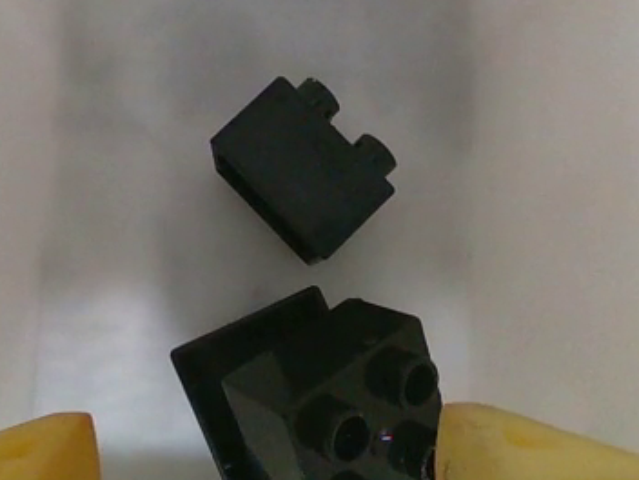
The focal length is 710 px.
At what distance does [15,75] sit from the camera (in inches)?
5.16

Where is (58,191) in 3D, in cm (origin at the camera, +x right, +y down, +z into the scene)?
(-6.1, -1.1, 15.9)

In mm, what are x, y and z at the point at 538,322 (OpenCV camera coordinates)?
(39, 15, 134)

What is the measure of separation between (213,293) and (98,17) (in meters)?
0.07

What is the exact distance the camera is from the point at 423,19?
171 mm

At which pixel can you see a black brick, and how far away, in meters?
[325, 424], 0.114 meters

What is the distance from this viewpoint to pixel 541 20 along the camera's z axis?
13.1 centimetres

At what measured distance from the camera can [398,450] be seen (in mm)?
122

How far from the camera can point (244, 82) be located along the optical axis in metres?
0.17

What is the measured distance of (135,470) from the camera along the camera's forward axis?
15.6 centimetres

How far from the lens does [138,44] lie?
6.46 inches

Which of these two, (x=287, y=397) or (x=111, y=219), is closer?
(x=287, y=397)

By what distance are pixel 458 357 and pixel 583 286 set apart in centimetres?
5.3

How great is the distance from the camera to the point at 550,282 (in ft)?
0.42

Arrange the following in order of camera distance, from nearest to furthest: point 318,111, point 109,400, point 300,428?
point 300,428, point 318,111, point 109,400

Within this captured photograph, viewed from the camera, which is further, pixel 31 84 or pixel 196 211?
pixel 196 211

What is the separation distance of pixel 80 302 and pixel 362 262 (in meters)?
0.07

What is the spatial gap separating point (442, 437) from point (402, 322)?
0.101ft
